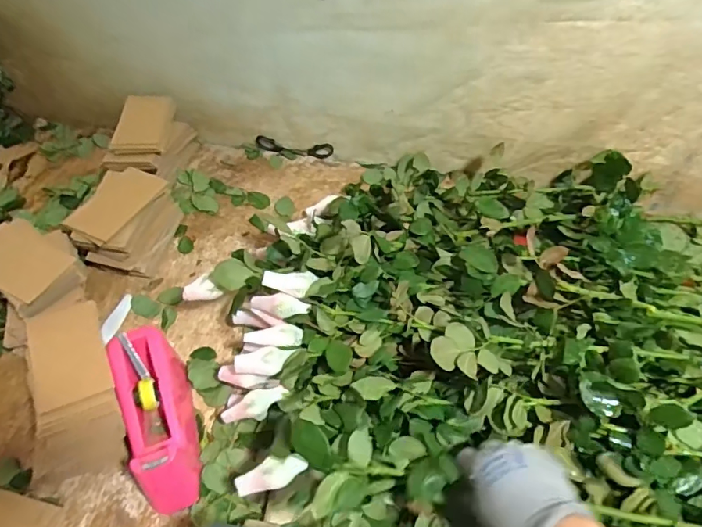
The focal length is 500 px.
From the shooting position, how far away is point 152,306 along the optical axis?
766 mm

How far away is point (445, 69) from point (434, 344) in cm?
46.3

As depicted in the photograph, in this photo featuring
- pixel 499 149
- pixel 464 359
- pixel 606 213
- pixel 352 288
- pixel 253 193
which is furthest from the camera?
pixel 253 193

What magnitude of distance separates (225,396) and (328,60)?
554 millimetres

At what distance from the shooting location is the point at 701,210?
3.061ft

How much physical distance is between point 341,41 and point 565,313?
53.4 cm

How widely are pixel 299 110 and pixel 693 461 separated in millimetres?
777

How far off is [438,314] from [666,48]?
0.506 metres

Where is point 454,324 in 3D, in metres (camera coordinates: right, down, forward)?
(0.123, 0.072, 0.595)

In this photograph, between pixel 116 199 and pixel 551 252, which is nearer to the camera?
pixel 551 252

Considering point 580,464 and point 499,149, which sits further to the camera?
point 499,149

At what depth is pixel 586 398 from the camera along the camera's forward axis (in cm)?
55.2

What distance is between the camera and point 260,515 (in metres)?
0.585

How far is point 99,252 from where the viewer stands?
74.0cm

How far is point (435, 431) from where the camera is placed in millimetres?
574

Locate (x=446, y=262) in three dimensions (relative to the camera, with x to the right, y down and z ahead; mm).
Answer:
(132, -2, 693)

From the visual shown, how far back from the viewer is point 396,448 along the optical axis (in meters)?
0.575

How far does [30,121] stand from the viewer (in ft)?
3.412

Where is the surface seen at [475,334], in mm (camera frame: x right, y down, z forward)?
(150, 85, 602)

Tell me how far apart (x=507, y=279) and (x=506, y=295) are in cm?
2.2

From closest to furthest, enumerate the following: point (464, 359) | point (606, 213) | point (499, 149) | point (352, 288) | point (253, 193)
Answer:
point (464, 359) → point (352, 288) → point (606, 213) → point (499, 149) → point (253, 193)

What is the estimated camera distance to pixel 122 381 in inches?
23.23
